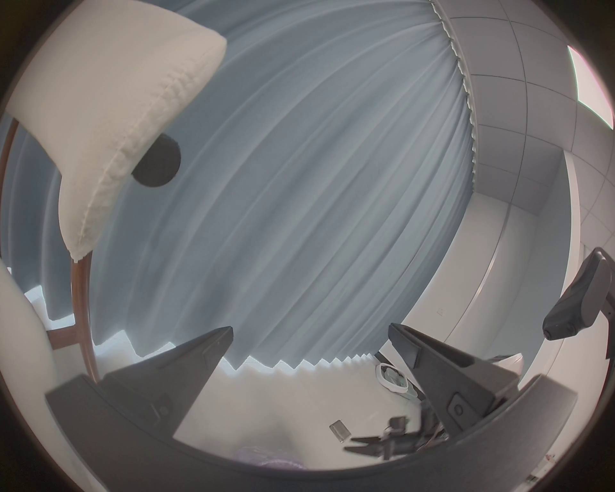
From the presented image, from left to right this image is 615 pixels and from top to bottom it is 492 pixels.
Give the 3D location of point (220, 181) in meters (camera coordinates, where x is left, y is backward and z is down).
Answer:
(0.198, -0.335, -0.147)

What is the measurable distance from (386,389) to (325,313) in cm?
130.8

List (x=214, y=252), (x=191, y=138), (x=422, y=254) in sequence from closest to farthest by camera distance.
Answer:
1. (x=191, y=138)
2. (x=214, y=252)
3. (x=422, y=254)

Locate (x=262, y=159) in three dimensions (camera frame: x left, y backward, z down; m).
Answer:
(0.121, -0.401, -0.230)

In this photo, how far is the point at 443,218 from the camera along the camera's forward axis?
1200mm

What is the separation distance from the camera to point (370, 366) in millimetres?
1528

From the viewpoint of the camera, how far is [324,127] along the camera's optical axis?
1.487 ft

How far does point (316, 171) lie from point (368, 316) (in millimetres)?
1085

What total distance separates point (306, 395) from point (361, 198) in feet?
3.494

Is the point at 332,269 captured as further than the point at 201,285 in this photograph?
Yes

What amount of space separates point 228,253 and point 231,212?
0.469 feet

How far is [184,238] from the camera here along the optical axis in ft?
1.105

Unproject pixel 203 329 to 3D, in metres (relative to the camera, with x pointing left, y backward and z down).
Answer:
(0.367, -0.488, 0.290)

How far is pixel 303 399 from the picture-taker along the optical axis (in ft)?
2.325

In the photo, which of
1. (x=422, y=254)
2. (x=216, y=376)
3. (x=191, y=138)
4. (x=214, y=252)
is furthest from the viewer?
(x=422, y=254)

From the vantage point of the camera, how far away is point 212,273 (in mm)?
500

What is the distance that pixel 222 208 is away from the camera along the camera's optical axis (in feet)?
1.258

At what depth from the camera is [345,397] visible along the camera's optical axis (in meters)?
0.888

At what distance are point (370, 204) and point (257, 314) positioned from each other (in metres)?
0.636

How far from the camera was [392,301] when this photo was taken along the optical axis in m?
1.224

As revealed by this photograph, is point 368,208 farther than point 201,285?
Yes

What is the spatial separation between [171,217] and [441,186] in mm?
1534
